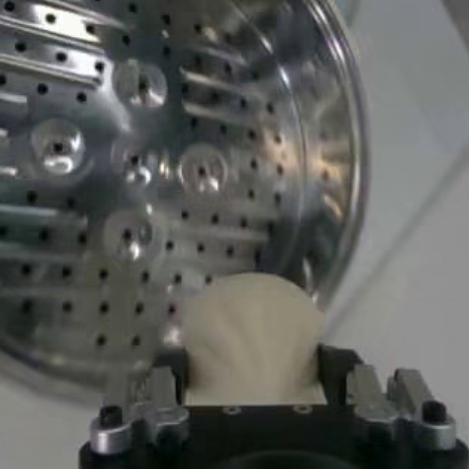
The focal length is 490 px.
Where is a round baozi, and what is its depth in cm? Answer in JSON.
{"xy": [253, 337], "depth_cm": 21.9}
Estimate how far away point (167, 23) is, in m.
0.353
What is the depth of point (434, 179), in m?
0.684
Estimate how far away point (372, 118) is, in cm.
63.2
